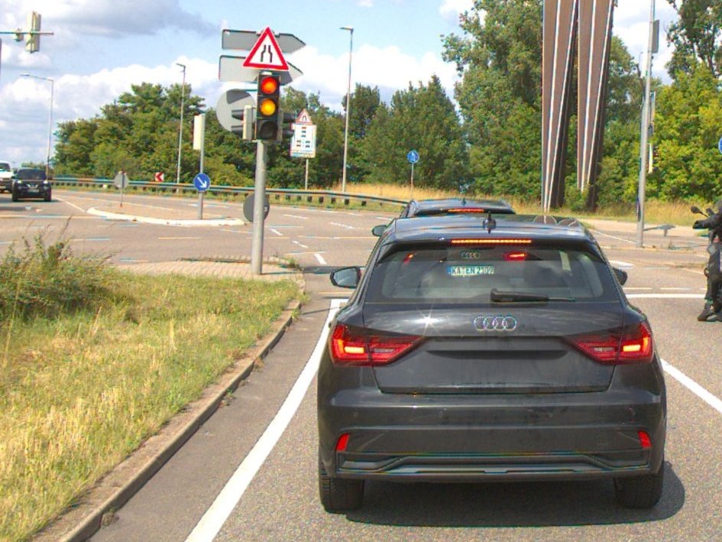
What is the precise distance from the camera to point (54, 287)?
12.6m

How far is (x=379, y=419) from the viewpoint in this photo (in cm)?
579

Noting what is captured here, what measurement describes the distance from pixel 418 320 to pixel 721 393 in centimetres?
464

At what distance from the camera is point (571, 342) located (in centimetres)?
567

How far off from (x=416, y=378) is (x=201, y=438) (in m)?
2.71

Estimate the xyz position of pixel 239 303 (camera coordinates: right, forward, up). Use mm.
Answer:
(-1484, 15548, -377)

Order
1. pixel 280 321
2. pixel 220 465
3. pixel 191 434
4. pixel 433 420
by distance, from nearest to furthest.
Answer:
pixel 433 420 → pixel 220 465 → pixel 191 434 → pixel 280 321

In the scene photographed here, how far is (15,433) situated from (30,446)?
12.9 inches

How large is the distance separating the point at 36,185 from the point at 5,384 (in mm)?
55977

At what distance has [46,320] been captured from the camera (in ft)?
38.7

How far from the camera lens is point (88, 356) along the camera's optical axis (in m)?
10.3

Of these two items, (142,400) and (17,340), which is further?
(17,340)

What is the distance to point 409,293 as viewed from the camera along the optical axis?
5.93 metres

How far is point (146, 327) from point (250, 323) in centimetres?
122

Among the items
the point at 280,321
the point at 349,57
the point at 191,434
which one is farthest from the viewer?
the point at 349,57

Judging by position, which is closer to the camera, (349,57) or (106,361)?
(106,361)

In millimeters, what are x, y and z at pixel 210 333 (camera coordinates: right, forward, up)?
(-1437, 12191, -571)

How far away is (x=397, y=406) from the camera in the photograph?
5.79 meters

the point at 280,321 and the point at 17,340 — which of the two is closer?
the point at 17,340

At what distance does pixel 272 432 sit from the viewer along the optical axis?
825 centimetres

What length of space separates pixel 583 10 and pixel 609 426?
5986cm

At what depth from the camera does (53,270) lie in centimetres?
1251

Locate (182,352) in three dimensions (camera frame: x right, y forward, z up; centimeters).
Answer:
(-153, 1101, -66)
